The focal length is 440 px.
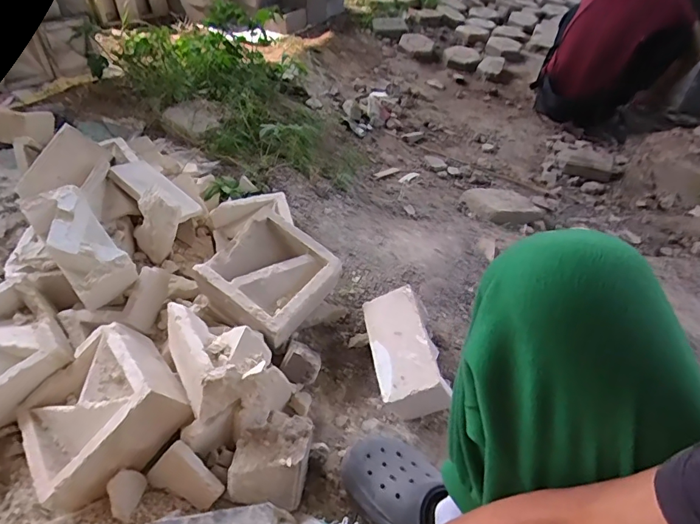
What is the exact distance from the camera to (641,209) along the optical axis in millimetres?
1531

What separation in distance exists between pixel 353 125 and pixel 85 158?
1.14 metres

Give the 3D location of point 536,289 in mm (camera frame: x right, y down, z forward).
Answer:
(124, 18, 292)

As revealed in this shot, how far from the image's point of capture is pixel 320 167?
51.63 inches

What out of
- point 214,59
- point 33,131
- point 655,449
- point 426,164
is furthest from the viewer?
point 426,164

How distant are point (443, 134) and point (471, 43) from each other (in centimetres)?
84.0

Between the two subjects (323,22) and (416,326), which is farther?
(323,22)

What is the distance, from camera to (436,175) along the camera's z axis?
1656mm

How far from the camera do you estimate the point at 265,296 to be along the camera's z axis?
785 millimetres

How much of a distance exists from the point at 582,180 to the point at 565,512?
1637 millimetres

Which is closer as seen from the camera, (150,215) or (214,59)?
(150,215)

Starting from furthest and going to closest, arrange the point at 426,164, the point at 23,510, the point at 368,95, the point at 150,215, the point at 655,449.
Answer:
the point at 368,95, the point at 426,164, the point at 150,215, the point at 23,510, the point at 655,449

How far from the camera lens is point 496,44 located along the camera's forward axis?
2.48 metres

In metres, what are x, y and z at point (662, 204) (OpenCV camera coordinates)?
(1.068, -0.198, 1.501)

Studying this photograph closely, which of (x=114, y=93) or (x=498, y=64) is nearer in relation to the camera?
(x=114, y=93)

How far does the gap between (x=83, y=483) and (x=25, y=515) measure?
11.1 centimetres

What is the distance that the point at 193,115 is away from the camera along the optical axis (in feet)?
4.30

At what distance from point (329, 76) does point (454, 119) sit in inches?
24.11

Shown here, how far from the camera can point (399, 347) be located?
746mm

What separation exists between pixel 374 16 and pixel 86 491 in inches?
92.52

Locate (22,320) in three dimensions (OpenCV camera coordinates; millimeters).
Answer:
(-570, 102, 761)

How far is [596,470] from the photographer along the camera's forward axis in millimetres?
305

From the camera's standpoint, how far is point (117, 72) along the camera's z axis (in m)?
1.59
